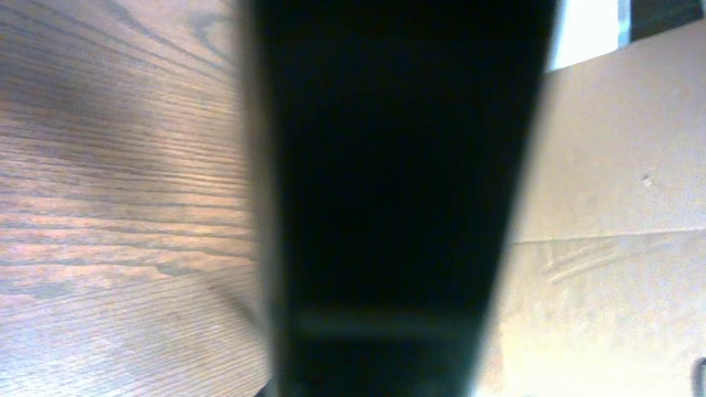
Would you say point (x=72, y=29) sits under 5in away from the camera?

nope

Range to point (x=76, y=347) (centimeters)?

Somewhere near 25.3cm.

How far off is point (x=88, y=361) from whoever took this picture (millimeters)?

The camera is 257mm from point (x=88, y=361).

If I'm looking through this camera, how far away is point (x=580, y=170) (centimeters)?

I'd say 82.8cm.

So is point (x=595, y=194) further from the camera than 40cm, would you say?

yep

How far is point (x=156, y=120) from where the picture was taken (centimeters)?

Roughly 31.9cm.

